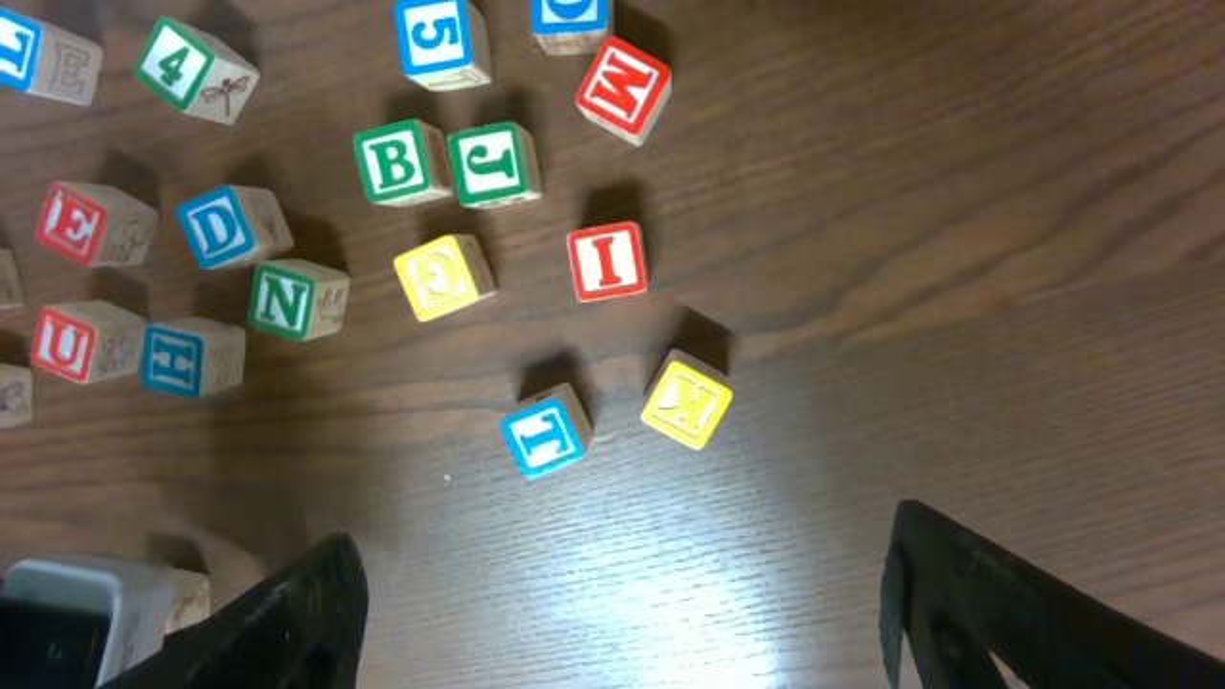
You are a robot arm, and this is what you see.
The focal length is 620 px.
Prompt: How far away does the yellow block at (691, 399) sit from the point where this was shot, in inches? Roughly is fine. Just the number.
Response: 10

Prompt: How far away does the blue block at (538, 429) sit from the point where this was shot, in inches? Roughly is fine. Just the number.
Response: 11

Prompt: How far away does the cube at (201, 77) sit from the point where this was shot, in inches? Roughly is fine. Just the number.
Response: 10

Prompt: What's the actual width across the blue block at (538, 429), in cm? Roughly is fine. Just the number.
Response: 3

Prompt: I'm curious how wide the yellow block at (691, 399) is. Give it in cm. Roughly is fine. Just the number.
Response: 3

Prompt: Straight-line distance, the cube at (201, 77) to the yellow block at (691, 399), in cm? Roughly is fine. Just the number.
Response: 25

